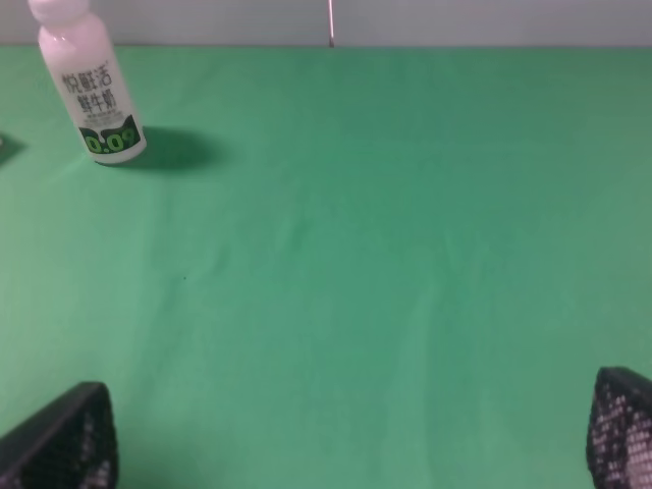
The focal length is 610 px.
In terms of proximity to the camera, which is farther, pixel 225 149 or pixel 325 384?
pixel 225 149

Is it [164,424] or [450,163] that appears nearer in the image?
[164,424]

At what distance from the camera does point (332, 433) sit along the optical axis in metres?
0.371

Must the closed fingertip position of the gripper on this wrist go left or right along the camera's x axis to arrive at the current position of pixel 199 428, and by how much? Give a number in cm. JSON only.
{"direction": "left", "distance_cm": 8.1}

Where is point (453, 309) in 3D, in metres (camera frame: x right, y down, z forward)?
(0.092, 0.042, 0.436)

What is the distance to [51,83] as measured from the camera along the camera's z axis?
0.687 m

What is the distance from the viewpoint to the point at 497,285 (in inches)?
17.74

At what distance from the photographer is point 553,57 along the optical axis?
688 mm

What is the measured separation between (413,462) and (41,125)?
49.5 centimetres

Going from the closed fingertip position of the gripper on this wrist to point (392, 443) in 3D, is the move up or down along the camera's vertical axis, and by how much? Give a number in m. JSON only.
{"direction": "down", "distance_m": 0.084}

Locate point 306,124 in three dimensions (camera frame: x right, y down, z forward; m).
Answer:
(-0.018, -0.124, 0.610)

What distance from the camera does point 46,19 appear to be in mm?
473

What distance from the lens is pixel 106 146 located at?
21.74 inches

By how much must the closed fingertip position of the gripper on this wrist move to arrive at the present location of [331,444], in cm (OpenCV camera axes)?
(0.0, 8.5, 24.6)

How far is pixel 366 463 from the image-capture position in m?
0.357

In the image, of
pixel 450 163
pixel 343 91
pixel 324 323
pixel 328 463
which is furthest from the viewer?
pixel 343 91

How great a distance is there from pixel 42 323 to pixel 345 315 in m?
0.216

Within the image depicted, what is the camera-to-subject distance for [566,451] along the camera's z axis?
35.8cm

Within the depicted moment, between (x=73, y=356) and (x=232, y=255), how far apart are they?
134mm

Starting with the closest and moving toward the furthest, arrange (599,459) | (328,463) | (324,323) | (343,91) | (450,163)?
(599,459) → (328,463) → (324,323) → (450,163) → (343,91)

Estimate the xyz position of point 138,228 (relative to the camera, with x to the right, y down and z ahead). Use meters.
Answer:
(-0.154, -0.017, 0.509)

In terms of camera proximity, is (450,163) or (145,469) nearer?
(145,469)

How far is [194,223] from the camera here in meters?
0.511

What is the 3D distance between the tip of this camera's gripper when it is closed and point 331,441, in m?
0.261

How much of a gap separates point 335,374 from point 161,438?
0.114 metres

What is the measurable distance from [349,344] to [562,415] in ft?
0.453

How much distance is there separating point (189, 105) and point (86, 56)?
0.156m
